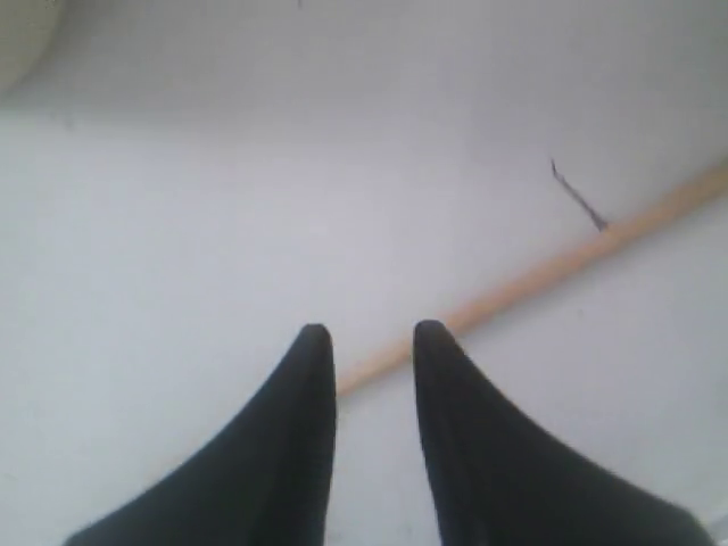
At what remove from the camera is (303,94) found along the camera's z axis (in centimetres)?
18.7

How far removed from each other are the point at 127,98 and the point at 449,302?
5.06 inches

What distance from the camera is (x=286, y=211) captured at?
0.192 metres

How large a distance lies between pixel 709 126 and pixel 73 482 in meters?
0.253

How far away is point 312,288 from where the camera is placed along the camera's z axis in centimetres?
19.5

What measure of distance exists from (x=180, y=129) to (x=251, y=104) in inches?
1.01

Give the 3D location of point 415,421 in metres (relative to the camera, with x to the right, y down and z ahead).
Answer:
(0.019, 0.062, 0.201)

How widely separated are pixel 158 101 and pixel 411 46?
8.6 cm

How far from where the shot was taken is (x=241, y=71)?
0.613 feet

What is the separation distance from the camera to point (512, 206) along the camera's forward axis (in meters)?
0.190

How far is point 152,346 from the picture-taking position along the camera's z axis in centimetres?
19.9

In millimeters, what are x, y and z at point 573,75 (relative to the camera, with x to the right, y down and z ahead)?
(69, -56, 185)

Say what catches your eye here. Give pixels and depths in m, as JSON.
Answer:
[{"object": "chopstick", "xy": [546, 274], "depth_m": 0.192}]

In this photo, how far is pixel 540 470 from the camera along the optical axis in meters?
0.073

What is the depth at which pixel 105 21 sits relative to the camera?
7.29 inches
